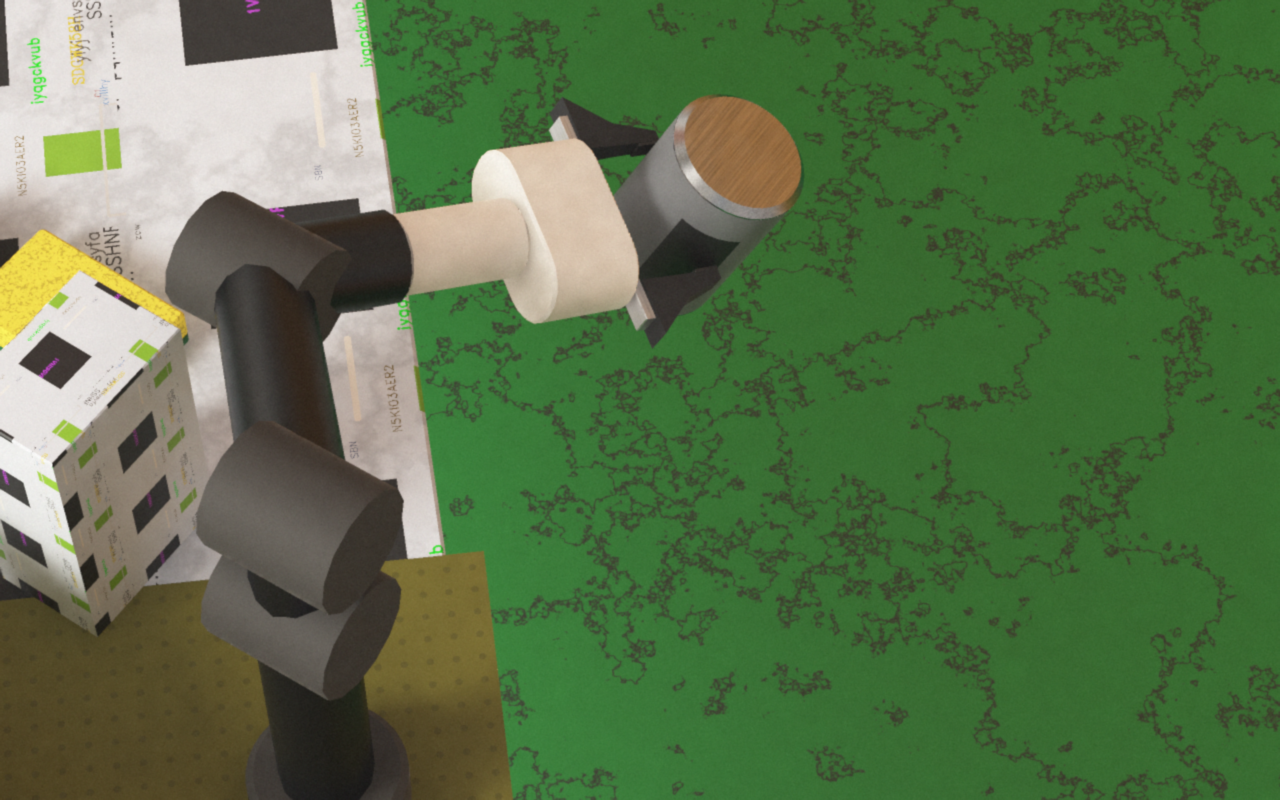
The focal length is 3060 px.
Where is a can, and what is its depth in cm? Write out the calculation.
Position in the image: (710, 189)
Opposite edges: (639, 266), (774, 117)
Span in the image = √((774 − 639)² + (266 − 117)²) = 201 px
Real span ≈ 10.3 cm
Distance = focal length × real span ÷ span in the image = 3060 × 10.3 ÷ 201 = 156.8 cm
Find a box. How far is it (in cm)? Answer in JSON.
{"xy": [95, 452], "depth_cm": 147.0}
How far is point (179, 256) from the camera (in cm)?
143.1
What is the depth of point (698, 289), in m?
1.555
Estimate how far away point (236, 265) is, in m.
1.422
